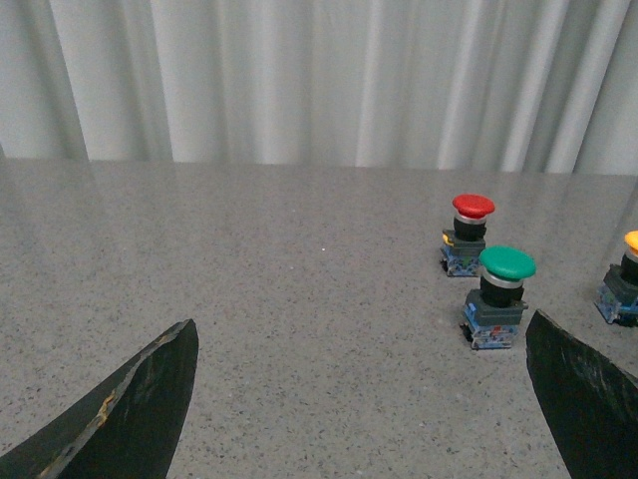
the green-capped button at pixel <508, 263> side relative to gripper (left/right): right
depth reading for the green-capped button at pixel <508, 263>: 11 inches
lateral gap from the fingertips to the yellow button at pixel <632, 237>: right: 9 inches
sensor-to-yellow button at pixel <632, 237> distance: 12 inches
